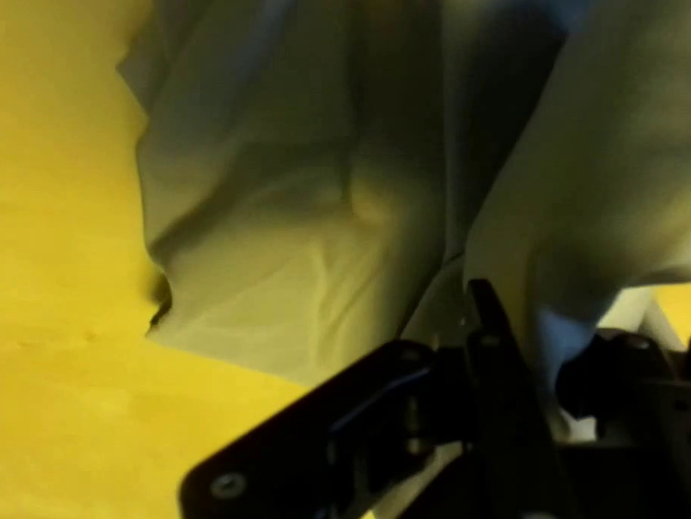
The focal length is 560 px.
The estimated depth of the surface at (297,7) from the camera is 191 mm.
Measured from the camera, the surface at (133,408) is 286 mm away.
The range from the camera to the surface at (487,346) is 122 mm.
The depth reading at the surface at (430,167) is 218 mm.
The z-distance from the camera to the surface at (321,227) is 232 mm.
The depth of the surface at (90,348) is 266 mm.
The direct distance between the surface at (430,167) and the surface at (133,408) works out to 189 mm.
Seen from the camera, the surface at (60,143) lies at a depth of 219 mm.
